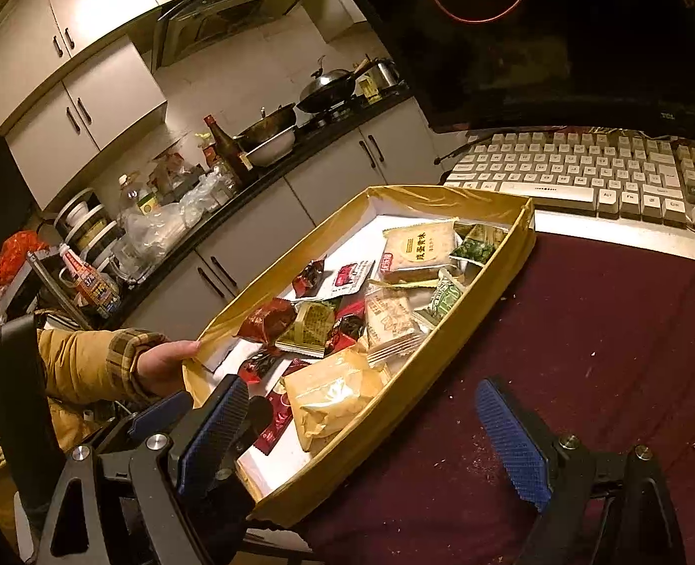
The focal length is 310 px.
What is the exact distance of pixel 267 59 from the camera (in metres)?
1.32

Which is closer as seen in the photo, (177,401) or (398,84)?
(177,401)

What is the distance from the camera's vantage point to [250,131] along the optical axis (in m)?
1.10

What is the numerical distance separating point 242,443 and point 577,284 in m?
0.25

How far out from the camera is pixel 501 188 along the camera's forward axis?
28.5cm

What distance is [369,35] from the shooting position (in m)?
1.62

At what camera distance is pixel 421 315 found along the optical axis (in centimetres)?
21.2

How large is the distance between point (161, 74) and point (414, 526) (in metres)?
1.76

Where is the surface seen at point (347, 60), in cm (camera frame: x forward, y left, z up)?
(157.9, 1.4, 140.6)

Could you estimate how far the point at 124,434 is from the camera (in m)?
0.14

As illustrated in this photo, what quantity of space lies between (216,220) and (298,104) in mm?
830

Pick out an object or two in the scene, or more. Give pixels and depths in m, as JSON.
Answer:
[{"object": "white keyboard", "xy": [600, 175], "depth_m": 0.215}, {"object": "box", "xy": [471, 308], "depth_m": 0.188}, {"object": "dark red tablecloth", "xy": [600, 350], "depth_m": 0.144}]

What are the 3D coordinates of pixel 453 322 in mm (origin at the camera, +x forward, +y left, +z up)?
(180, -65, -24)

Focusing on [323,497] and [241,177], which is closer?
[323,497]

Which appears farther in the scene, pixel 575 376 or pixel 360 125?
pixel 360 125

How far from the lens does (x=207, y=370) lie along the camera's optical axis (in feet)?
1.03

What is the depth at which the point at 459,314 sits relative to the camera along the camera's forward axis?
0.18 m

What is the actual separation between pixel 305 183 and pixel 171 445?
1073 millimetres
